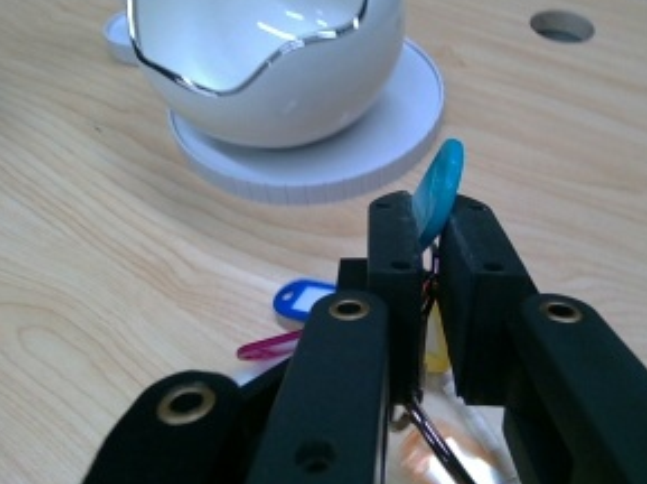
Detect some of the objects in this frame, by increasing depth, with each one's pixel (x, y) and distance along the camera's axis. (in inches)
- pink hair clip: [285, 343]; 8.0 in
- blue key tag: [296, 299]; 8.4 in
- white round coaster: [381, 146]; 10.6 in

